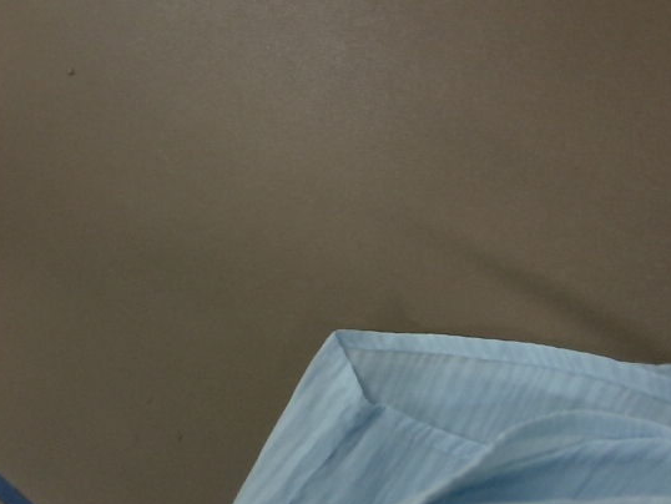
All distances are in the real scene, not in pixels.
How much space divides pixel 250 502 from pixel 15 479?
11.8 centimetres

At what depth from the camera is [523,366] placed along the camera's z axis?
213mm

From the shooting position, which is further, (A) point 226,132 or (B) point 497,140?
(A) point 226,132

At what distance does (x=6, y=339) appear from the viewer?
0.273 m

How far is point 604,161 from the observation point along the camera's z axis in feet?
0.687

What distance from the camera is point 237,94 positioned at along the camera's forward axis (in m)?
0.250

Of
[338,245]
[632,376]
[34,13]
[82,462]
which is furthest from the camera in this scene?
[34,13]

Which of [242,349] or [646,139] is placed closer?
[646,139]

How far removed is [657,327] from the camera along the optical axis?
203 millimetres

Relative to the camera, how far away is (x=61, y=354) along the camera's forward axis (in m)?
0.265

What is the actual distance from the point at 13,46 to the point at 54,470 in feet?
0.673

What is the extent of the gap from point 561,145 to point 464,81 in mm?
44

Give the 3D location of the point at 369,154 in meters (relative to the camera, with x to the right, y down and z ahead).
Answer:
(0.014, -0.039, 0.232)

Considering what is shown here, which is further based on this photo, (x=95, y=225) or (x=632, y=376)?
(x=95, y=225)

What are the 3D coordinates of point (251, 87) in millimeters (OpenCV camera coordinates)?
(-36, -71, 249)

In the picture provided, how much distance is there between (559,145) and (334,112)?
88mm

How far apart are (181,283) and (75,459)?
0.095 m

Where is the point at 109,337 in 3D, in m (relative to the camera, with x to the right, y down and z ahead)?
(-0.102, 0.039, 0.260)

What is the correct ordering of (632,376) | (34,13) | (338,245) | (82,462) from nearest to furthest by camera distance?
1. (632,376)
2. (338,245)
3. (82,462)
4. (34,13)

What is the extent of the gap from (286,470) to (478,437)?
78 millimetres

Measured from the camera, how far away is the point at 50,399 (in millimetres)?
266

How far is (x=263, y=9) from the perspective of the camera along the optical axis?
24.9 centimetres

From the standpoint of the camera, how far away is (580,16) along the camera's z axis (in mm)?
214
